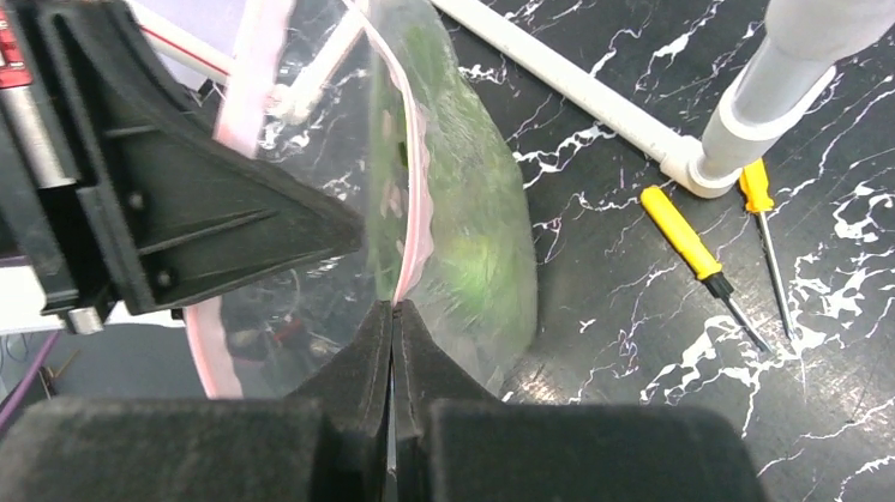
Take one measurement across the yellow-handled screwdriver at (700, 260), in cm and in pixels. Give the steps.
Physical span ≈ 15.1 cm
Edges: (644, 189), (772, 351)
Apparent span = √((772 - 644)² + (351 - 189)²) = 206 px
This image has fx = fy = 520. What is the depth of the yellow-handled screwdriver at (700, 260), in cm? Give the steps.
Distance from the camera = focal length · physical span / apparent span = 520 · 15.1 / 206 = 38.1 cm
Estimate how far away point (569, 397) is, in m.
0.435
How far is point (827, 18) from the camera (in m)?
0.149
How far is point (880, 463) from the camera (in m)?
0.348
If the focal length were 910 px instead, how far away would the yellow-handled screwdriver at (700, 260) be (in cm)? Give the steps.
Distance from the camera = focal length · physical span / apparent span = 910 · 15.1 / 206 = 66.7 cm
